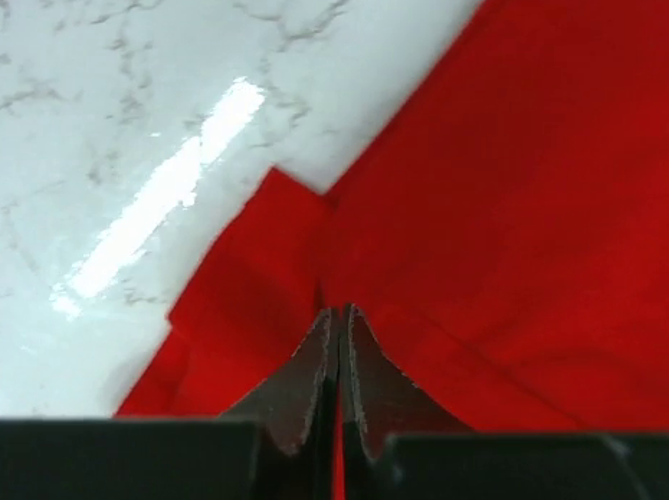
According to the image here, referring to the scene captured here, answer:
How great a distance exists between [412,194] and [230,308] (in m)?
0.065

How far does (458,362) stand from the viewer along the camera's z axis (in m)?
0.181

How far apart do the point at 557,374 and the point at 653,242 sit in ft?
0.171

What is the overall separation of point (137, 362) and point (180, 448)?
0.161 metres

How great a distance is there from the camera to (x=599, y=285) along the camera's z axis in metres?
0.177

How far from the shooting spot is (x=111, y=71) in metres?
0.166

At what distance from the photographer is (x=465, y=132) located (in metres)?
0.169

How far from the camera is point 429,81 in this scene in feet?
0.552

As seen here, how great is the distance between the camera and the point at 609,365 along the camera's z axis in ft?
0.599

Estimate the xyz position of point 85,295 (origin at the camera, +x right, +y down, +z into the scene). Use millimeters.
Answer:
(-78, 14, 178)

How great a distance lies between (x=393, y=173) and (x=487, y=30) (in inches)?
1.96

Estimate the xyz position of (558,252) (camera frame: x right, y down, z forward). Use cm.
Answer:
(7.0, 0.1, 17.5)

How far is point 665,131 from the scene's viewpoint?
169 mm

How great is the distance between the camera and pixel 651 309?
0.180 meters

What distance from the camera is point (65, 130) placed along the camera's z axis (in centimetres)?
16.8

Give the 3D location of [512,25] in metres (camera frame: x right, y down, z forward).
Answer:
(0.052, -0.066, 0.165)

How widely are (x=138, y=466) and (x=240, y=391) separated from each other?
14.8 cm

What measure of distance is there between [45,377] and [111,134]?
3.21 inches
